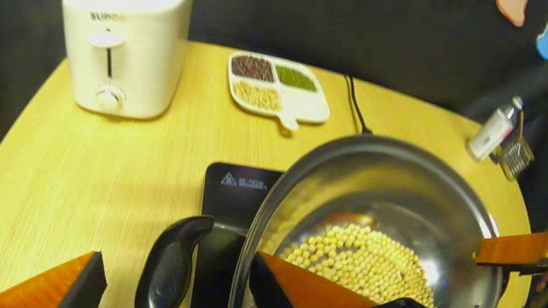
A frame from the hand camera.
point-to-point distance the steel pot at pixel (384, 169)–the wooden table at pixel (51, 187) = 30 centimeters
the steel pot at pixel (384, 169) depth from viewpoint = 24 centimeters
sensor-to-white toaster at pixel (128, 39) distance = 22 centimeters
camera depth of the black induction cooktop at pixel (242, 180) = 25 centimeters
